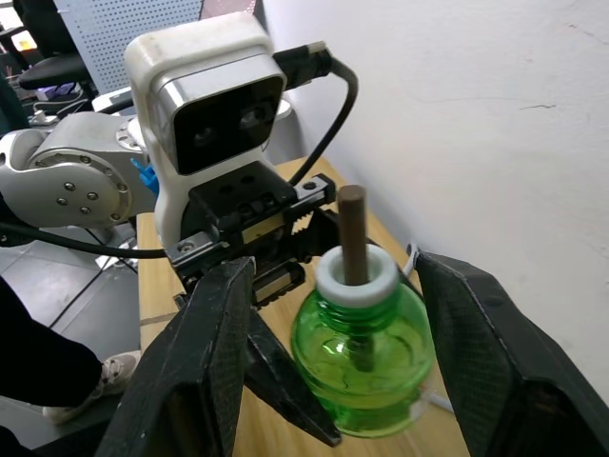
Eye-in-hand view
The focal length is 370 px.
The camera is separated from the spot at (17, 210) by 203 mm.
The spot at (164, 290) has a depth from the camera of 423 mm.
The estimated depth of the brown wick seen at (352, 233) from the camera is 97 mm.
The camera sees the spot at (520, 340) at a depth of 64 mm.
The brown wick seen at (352, 233) and the spot at (526, 85) sit about 218 mm from each other.
When the spot at (526, 85) and the spot at (263, 341) are compared by camera distance, the farther is the spot at (526, 85).
From the lens, the spot at (541, 62) is about 227 mm away.
